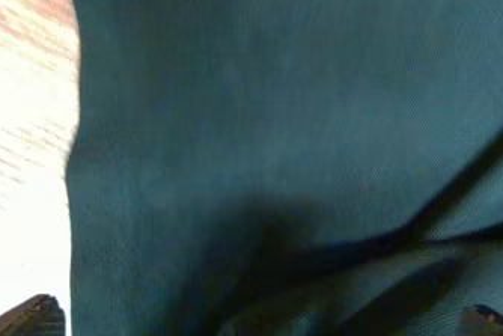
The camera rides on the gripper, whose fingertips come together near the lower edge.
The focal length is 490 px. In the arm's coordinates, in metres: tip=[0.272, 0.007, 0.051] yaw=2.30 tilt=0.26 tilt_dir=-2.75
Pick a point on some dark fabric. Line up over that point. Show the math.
Dark fabric: pixel (410, 131)
Spot straight below the gripper: (244, 214)
Offset right in the image ~ 0.052 m
Offset up in the image ~ 0.026 m
Image right, in the arm's axes = (cos(yaw), sin(yaw)) = (cos(2.30), sin(2.30)) = (-0.666, 0.746)
Image up, in the arm's axes = (-sin(yaw), cos(yaw)) = (-0.746, -0.666)
Move = offset right * image right + offset up * image up = 0.052 * (-0.666, 0.746) + 0.026 * (-0.746, -0.666) = (-0.054, 0.021) m
Target = tip + move = (0.272, 0.007) + (-0.054, 0.021) = (0.218, 0.028) m
Length of the move = sqrt((-0.054)**2 + 0.021**2) = 0.058 m
Lined up before moving (within 0.02 m)? 0.058 >= 0.02, so no
